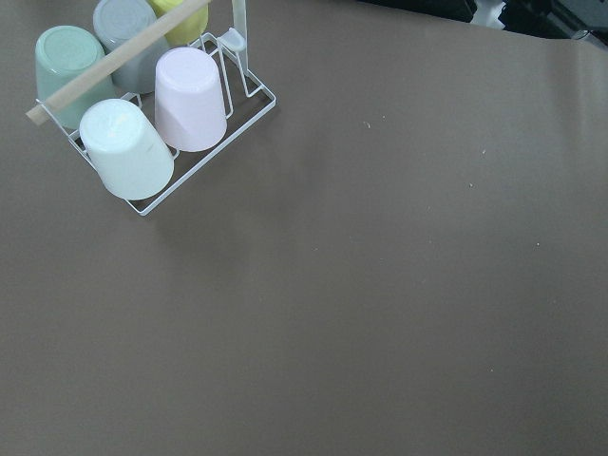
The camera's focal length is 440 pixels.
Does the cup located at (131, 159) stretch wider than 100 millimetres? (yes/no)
No
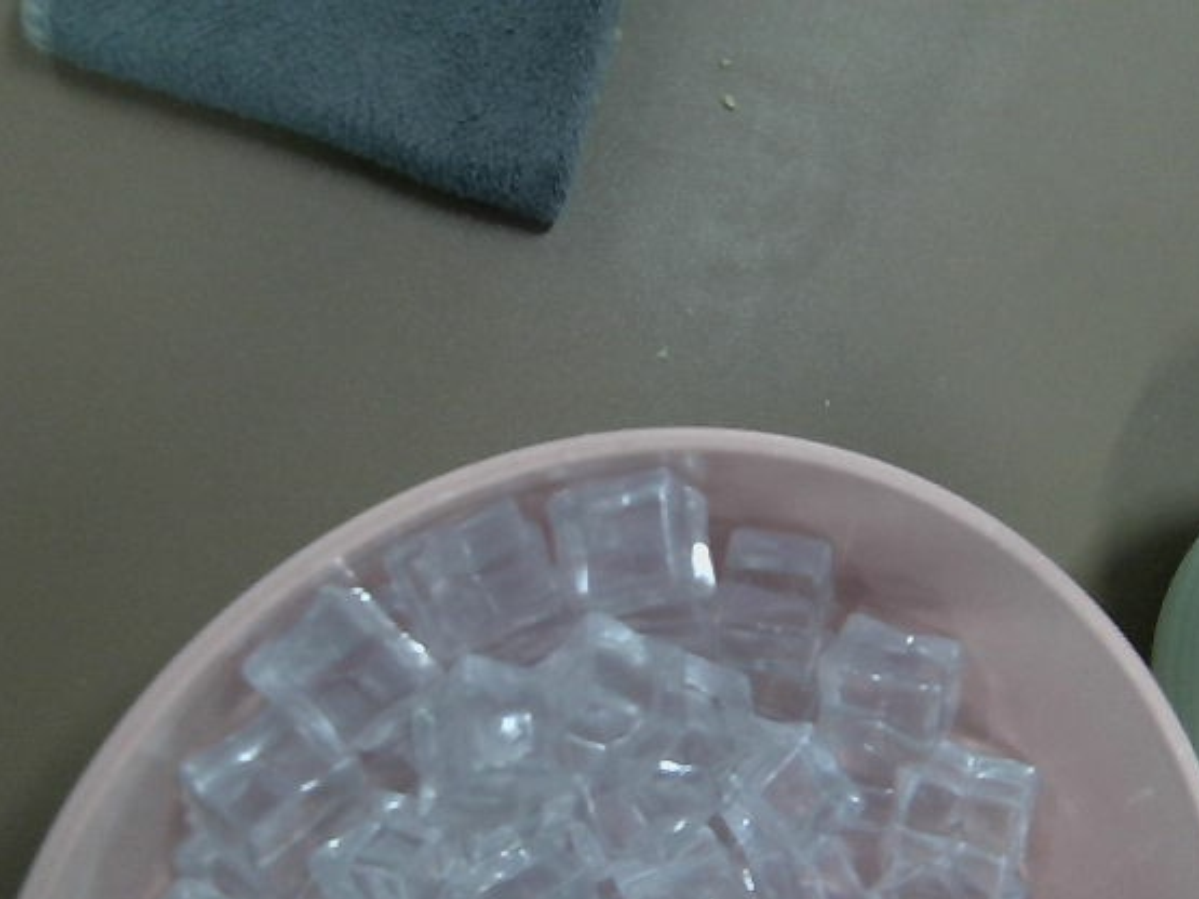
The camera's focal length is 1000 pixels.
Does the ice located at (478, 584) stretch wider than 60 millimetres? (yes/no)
No
